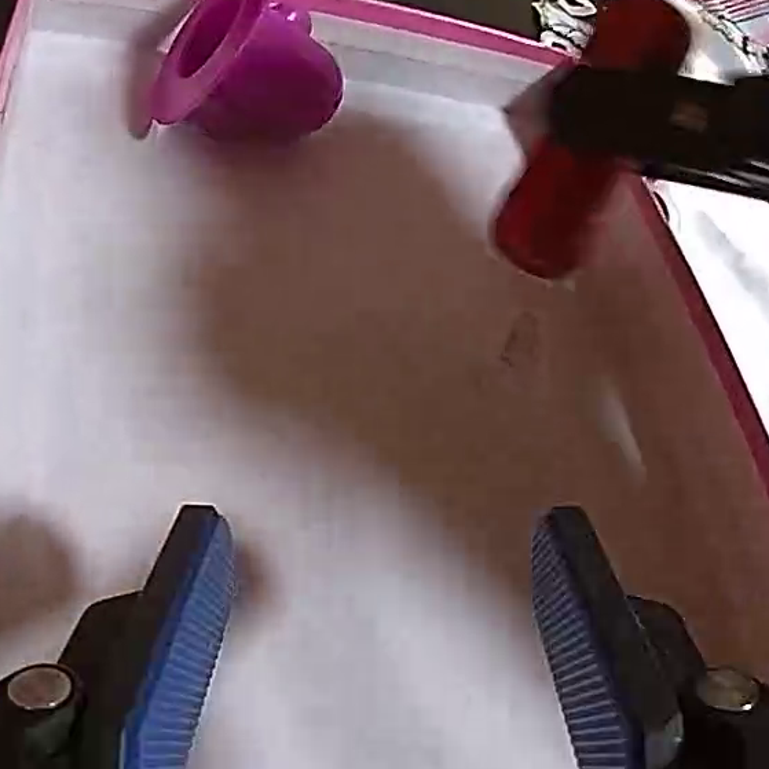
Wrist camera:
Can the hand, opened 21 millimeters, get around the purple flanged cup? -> No
